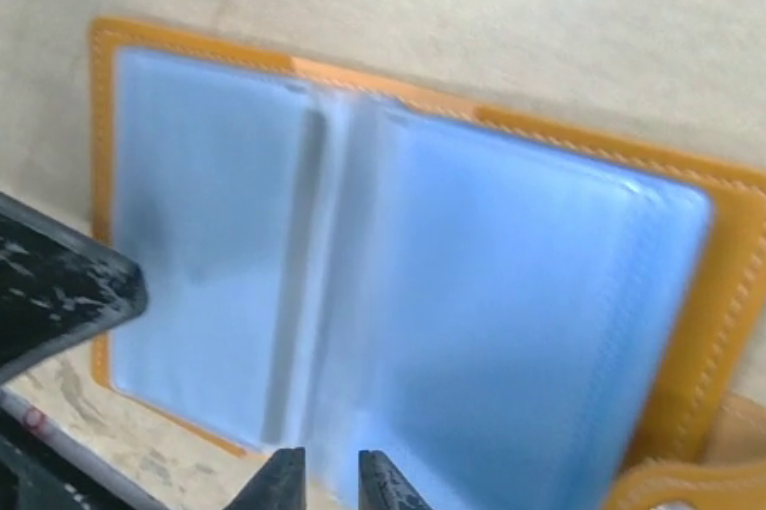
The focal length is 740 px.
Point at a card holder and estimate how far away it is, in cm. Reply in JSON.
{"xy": [437, 263], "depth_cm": 14.4}
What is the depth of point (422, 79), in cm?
14.9
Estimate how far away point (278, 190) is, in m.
0.165
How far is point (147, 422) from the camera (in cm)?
22.6
